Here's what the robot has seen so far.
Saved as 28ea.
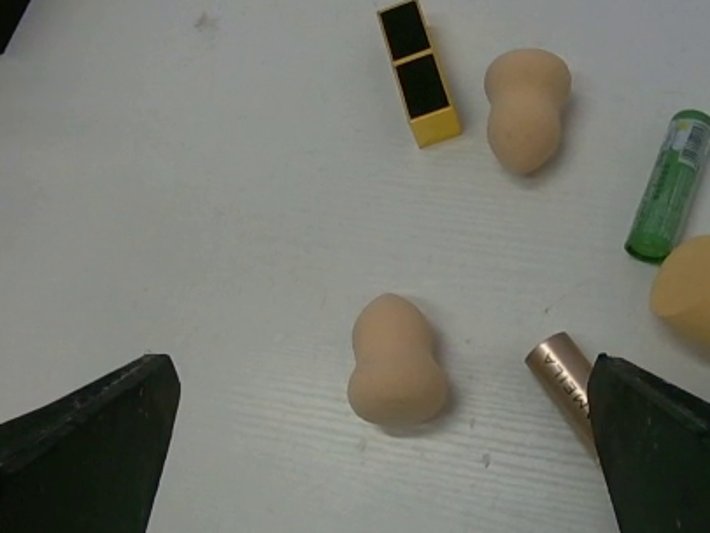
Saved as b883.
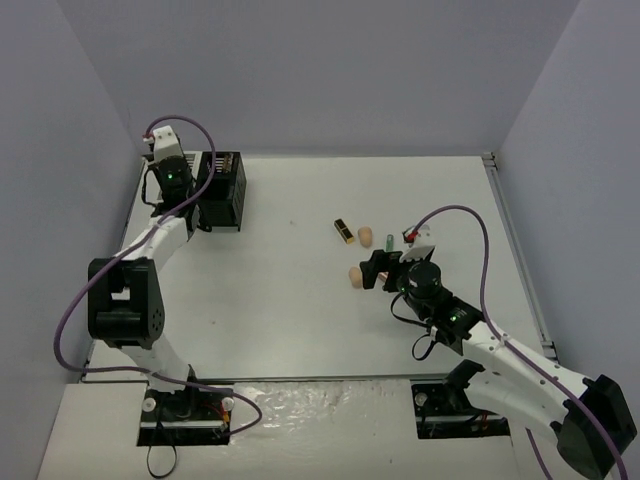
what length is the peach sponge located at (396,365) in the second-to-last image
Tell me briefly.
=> Around 54 mm long.
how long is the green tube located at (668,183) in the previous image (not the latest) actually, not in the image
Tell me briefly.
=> Maybe 68 mm.
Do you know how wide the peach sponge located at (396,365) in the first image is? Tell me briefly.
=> Close to 34 mm.
